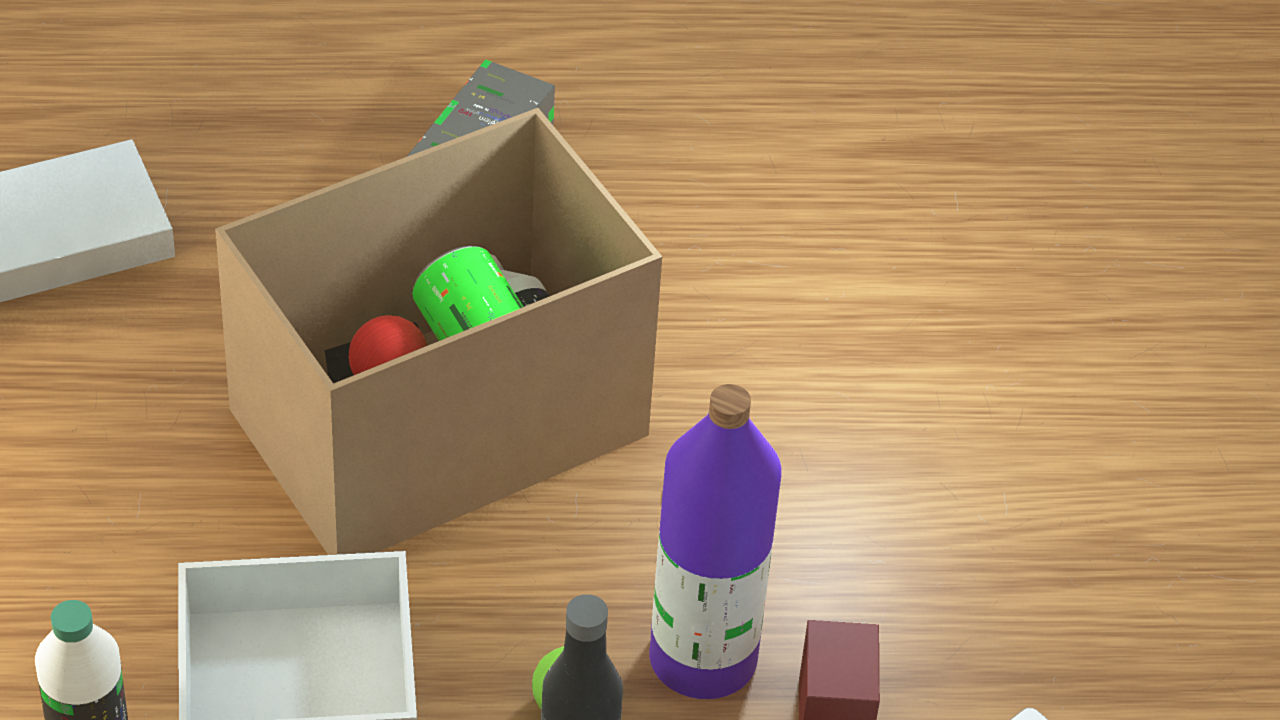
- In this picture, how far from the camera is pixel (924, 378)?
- I'd estimate 2.65 meters.
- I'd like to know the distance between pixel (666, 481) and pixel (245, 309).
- My estimate is 0.40 meters.
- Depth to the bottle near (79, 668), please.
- Looks like 2.24 meters.
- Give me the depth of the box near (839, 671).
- I'd say 2.34 meters.
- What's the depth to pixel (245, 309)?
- Looks like 2.44 meters.
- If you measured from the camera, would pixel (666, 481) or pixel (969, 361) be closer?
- Pixel (666, 481) is nearer the lens.
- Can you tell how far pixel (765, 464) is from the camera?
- About 2.24 meters.
